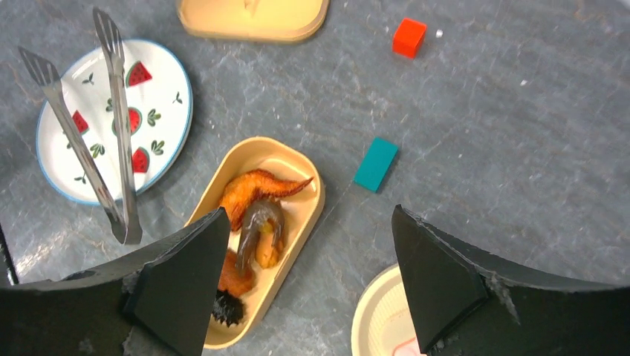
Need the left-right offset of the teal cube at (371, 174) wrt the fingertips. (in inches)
right 2.2
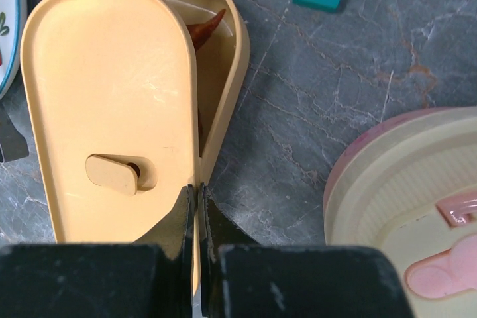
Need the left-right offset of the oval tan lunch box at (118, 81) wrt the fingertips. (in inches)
left 1.6
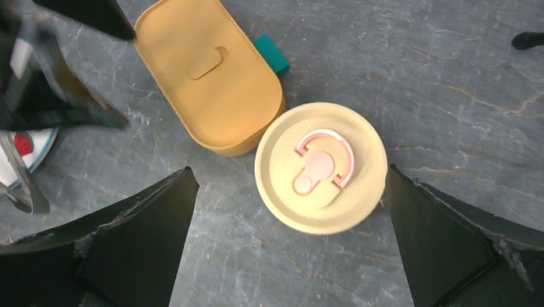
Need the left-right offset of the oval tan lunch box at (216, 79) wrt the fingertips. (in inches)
left 3.1
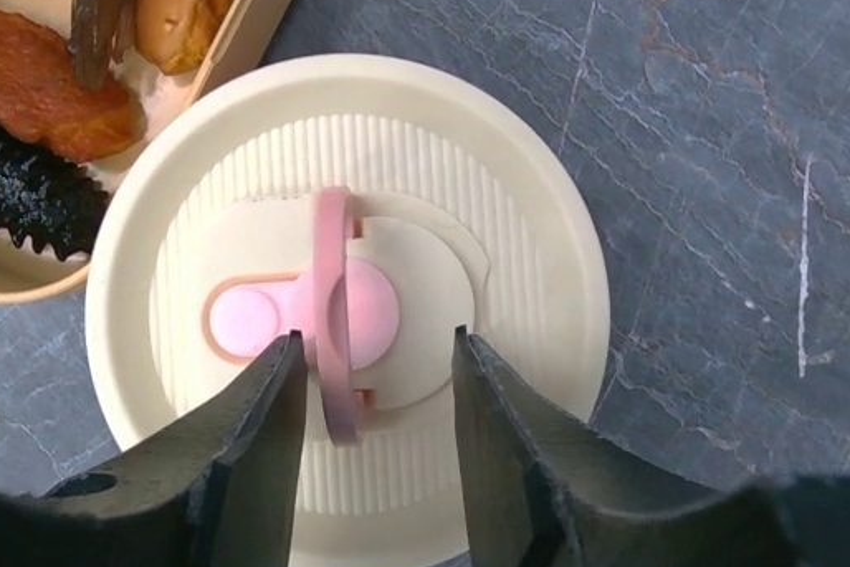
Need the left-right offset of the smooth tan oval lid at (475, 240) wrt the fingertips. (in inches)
right 0.8
